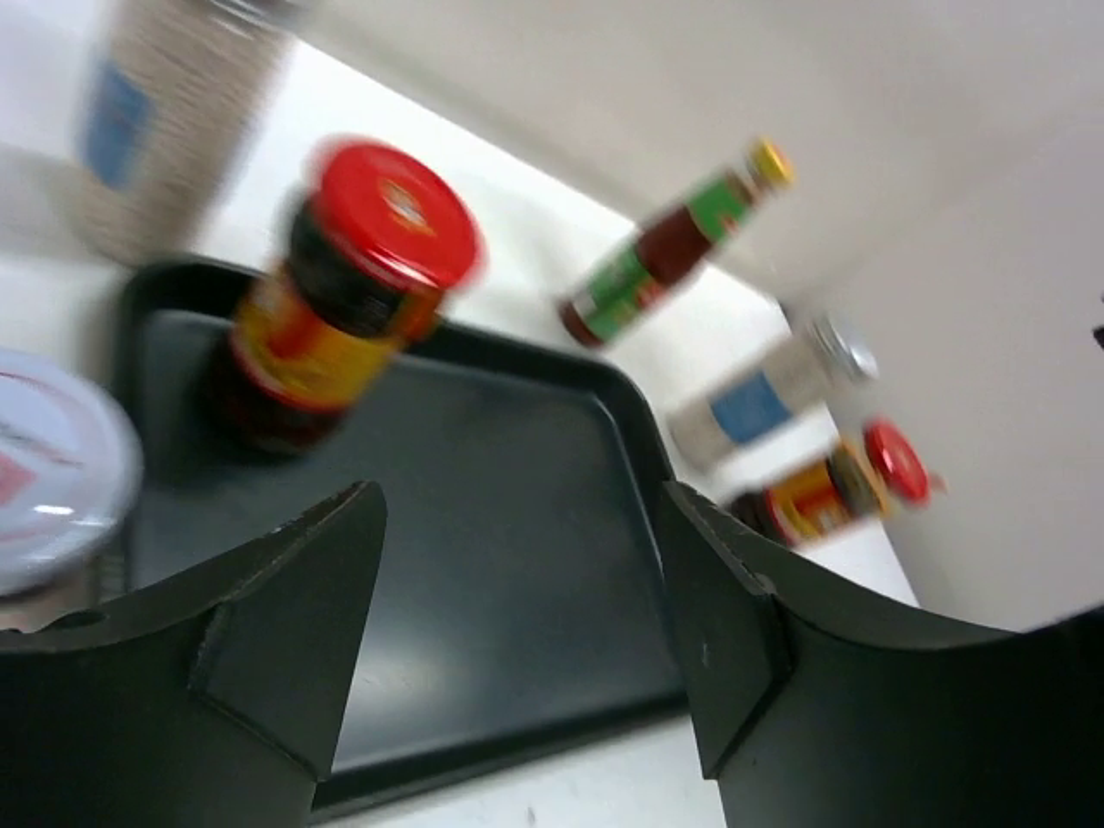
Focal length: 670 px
depth order the shaker at (777, 388) vs the red-lidded jar at (354, 292) - farther	The shaker
the tray at (501, 535) range from camera	37.3 cm
the sauce bottle at (664, 250) measured length	19.0 cm
estimated width of the sauce bottle at (664, 250)	4.7 cm
range to the sauce bottle at (664, 250)	46.2 cm
